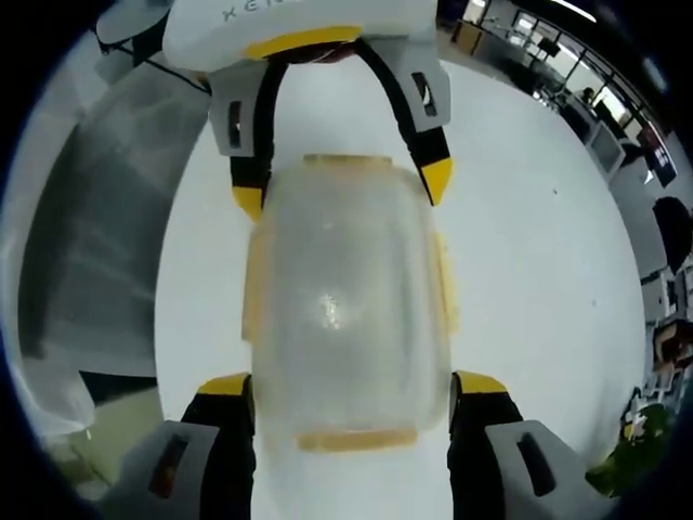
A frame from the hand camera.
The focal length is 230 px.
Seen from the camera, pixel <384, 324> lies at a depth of 136 millimetres.
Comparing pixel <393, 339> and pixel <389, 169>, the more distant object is pixel <389, 169>.
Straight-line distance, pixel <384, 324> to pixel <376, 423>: 63 millimetres.
